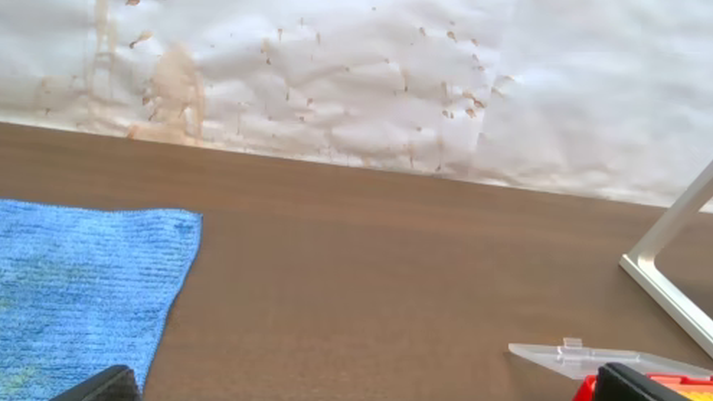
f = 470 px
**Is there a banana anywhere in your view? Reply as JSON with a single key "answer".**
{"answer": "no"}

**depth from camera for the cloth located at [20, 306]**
About 310 mm

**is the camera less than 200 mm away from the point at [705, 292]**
No

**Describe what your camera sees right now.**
A brown, wood-like surface fills most of the view, with a blue textured cloth on the left and a pale metal frame on the right. Near the bottom right is a red and yellow object beside a clear plastic flap. Behind the surface hangs a wrinkled white sheet with brownish stains and drips.

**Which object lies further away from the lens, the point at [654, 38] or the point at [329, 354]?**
The point at [654, 38]

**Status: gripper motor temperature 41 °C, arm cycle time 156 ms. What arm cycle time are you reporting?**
The arm cycle time is 156 ms.

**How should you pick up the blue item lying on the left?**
Pinch a corner and lift gently.

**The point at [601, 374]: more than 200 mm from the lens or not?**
No

